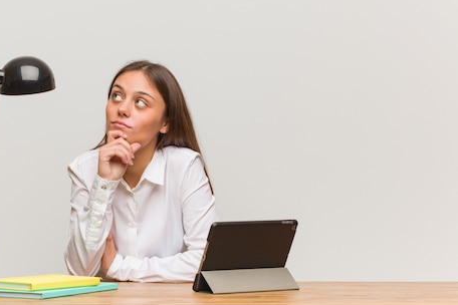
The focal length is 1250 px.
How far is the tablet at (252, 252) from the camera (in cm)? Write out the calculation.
Opposite edges: (192, 287), (298, 287)
Actual span ≈ 28.0 cm
Span in the image = 298 - 192 = 106 px
Depth = focal length * actual span / span in the image = 1250 * 28.0 / 106 = 330.2 cm
